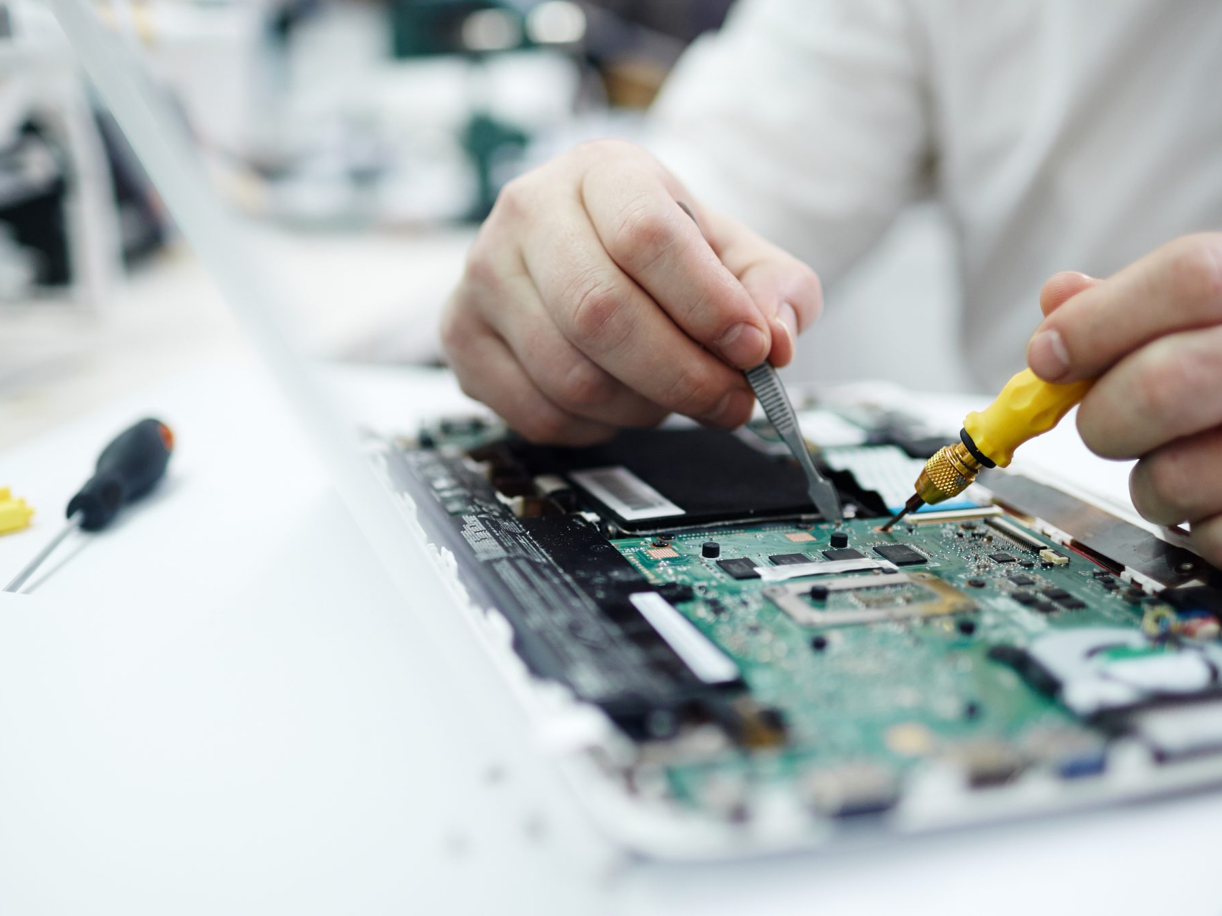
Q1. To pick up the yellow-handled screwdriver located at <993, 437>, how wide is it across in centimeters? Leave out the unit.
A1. 1.9

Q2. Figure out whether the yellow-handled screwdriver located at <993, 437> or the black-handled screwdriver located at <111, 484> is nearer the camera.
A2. yellow-handled screwdriver

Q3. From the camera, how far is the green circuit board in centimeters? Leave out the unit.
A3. 32.1

